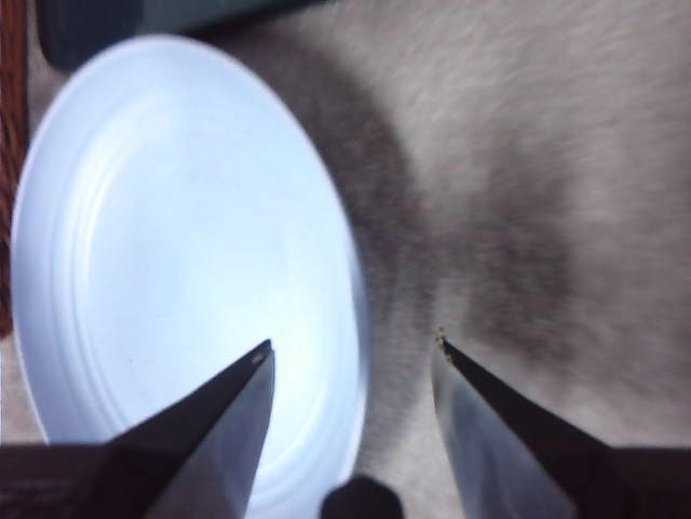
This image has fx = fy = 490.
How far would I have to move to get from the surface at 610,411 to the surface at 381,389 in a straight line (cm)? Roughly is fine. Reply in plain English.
I get 7 centimeters.
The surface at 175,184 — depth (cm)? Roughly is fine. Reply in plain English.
Roughly 21 centimeters from the viewpoint.
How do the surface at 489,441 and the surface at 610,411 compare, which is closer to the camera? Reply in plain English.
Pretty sure it's the surface at 489,441.
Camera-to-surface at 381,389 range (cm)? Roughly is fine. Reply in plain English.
Looks like 17 centimeters.
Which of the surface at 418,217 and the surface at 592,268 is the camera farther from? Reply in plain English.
The farther one is the surface at 418,217.
